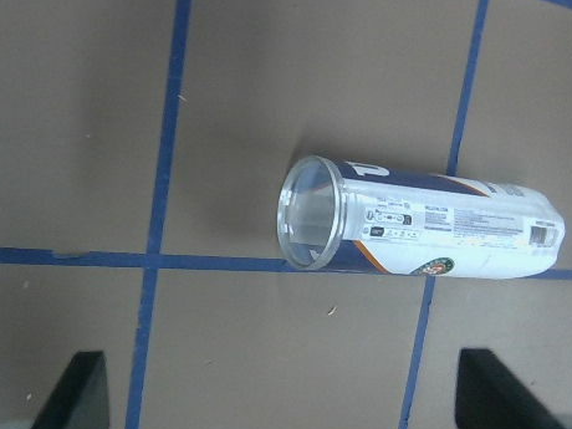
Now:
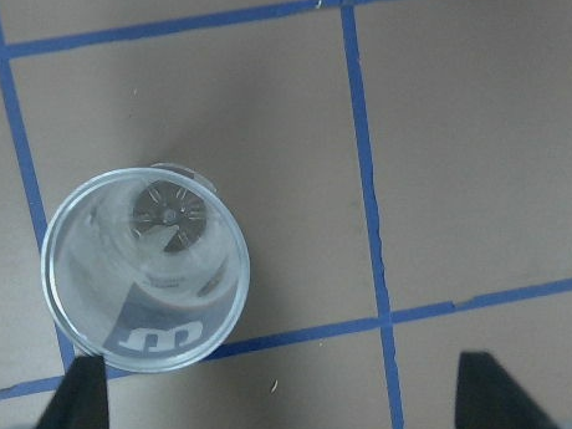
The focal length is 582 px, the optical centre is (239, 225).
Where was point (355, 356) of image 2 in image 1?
[402, 299]
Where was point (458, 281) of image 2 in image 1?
hidden
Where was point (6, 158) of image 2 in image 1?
out of view
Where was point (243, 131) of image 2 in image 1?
[381, 59]
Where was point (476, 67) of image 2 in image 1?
[553, 75]
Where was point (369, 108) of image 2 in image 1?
[477, 79]
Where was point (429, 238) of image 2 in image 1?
hidden
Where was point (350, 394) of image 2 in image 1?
[388, 334]
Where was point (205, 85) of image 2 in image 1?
[365, 2]
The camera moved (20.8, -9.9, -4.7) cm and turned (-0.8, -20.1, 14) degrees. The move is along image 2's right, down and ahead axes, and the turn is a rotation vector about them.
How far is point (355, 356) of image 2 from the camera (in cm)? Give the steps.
Same point in image 1: (402, 299)
Lens distortion: small
Without the rotation = (402, 299) rotated by (0.8, 20.1, -14) degrees = (671, 226)
Shift in x = 671 − 355 = 316 px
Pixels from centre = 671 − 239 = 432 px
Depth = (focal length × move right − pixels from centre × move ahead) ÷ shift = (582 × 20.8 − 432 × (-4.7)) ÷ 316 = (12105.6 − (-2030.4)) ÷ 316 = 14136 ÷ 316 = 44.7 cm
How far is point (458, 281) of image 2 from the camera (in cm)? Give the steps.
Same point in image 1: hidden, so can't triangulate
Depth by eye ≈ 44.5 cm
